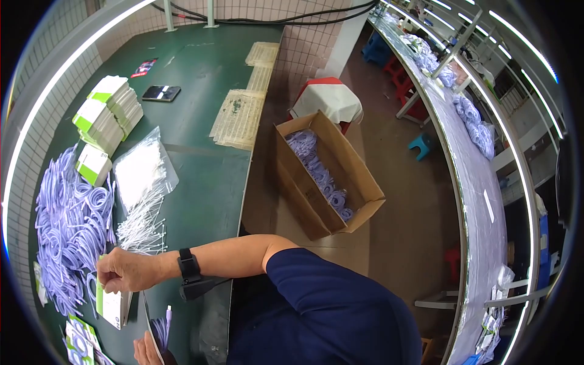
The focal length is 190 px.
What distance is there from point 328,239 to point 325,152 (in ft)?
1.983

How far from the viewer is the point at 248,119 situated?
0.533 m

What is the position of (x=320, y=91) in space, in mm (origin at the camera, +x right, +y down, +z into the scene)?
(220, -563, 1074)

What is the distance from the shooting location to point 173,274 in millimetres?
244

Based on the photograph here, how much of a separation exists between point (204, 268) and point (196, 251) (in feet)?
0.113

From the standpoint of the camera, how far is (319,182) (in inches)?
45.28

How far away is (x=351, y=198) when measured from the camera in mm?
1138

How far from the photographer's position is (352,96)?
43.63 inches

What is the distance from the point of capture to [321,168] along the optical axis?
1239mm

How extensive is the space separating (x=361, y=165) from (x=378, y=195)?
0.179m

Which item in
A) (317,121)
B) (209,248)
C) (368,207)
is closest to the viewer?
(209,248)

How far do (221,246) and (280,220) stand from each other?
927 mm

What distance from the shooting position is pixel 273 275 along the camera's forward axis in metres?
0.290

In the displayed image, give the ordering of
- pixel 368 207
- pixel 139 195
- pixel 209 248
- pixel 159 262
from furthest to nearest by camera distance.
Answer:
pixel 368 207, pixel 139 195, pixel 209 248, pixel 159 262

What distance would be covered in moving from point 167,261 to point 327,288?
0.258m

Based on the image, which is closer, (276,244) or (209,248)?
(209,248)

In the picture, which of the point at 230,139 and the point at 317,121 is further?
the point at 317,121

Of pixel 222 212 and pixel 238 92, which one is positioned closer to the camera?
pixel 222 212

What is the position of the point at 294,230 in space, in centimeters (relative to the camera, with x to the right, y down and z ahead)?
(5.8, 34.2, 122.7)

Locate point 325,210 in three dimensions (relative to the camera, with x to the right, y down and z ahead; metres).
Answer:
(0.175, 0.138, 0.813)

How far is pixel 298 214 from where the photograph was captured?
109.5cm

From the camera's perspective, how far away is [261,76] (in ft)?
2.028

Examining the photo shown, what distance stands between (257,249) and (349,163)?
0.793 meters
